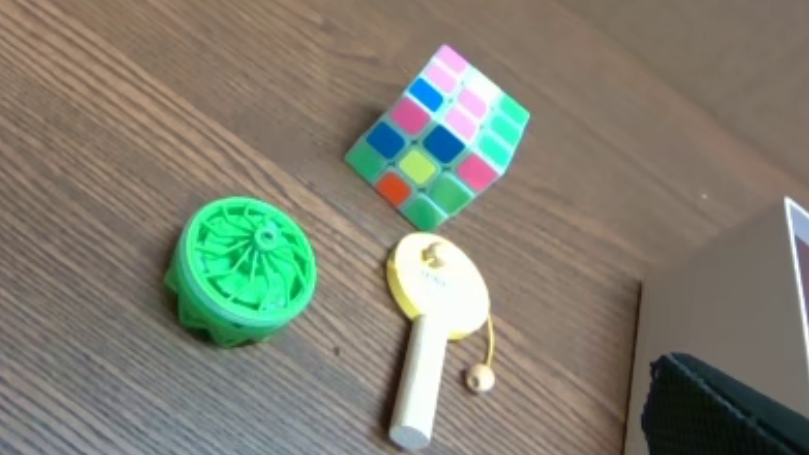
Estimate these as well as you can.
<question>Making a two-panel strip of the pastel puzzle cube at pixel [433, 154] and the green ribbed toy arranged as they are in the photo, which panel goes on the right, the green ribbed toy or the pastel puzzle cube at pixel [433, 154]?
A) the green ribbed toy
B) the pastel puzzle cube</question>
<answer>B</answer>
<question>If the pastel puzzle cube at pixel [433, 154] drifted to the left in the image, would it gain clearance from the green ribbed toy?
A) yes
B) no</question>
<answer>B</answer>
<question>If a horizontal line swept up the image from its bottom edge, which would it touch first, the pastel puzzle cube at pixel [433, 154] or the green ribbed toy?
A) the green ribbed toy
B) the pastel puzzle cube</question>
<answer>A</answer>
